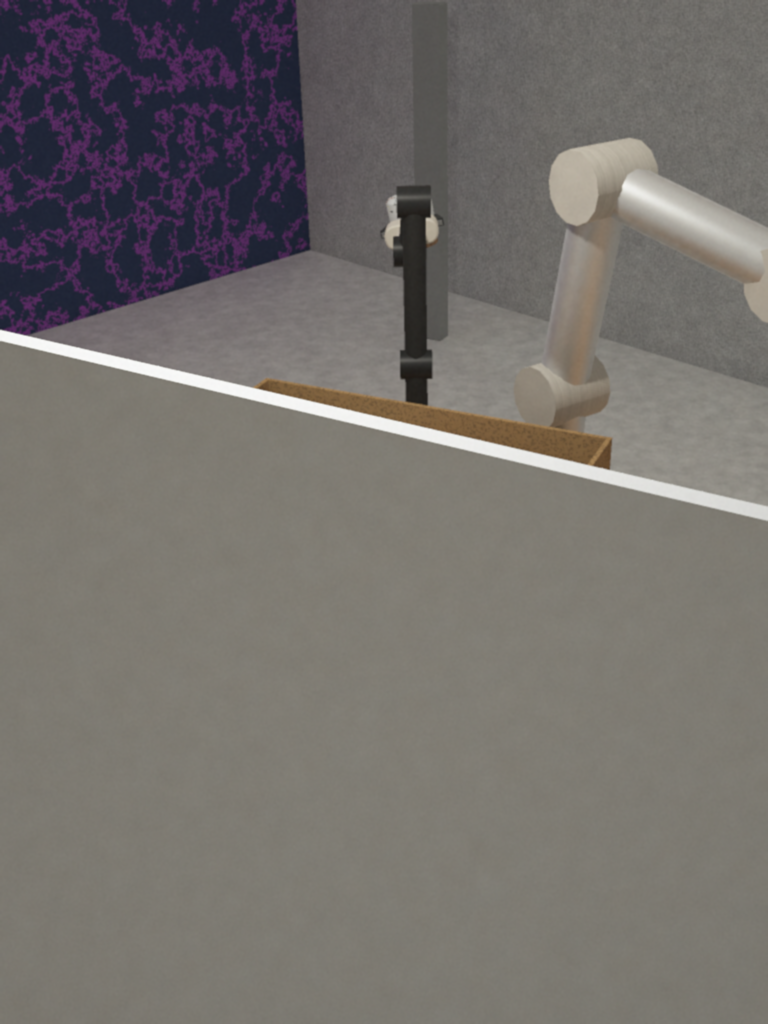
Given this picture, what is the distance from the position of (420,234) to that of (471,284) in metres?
3.620

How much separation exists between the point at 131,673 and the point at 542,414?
0.874 metres

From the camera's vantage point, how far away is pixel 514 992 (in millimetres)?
1218

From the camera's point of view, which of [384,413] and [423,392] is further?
[423,392]

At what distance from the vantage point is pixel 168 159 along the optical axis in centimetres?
549.7

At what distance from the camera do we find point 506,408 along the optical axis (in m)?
4.489

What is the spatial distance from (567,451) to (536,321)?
355.7cm

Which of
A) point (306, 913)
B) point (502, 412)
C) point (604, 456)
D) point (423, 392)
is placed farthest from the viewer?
point (502, 412)

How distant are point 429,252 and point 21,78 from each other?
1.808 metres

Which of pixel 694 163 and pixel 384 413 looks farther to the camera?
pixel 694 163

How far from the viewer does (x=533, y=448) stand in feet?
6.062

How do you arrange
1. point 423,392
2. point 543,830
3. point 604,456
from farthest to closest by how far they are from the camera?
point 423,392 → point 604,456 → point 543,830

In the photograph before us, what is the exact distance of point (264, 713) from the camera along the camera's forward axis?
4.039 feet

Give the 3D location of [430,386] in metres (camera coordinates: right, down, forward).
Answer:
(0.182, -0.492, 4.687)

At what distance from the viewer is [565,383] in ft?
6.238

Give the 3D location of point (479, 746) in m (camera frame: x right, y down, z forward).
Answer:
(0.087, 0.213, 1.089)

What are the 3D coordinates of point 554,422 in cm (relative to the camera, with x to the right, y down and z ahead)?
(27.3, -14.3, 191.4)

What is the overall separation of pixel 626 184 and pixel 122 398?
0.885 metres

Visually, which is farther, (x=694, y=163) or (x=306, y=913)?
(x=694, y=163)

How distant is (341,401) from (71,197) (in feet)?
12.130

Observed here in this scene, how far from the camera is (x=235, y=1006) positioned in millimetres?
1525

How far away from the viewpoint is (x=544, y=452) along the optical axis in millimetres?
1842

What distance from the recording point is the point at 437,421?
74.91 inches
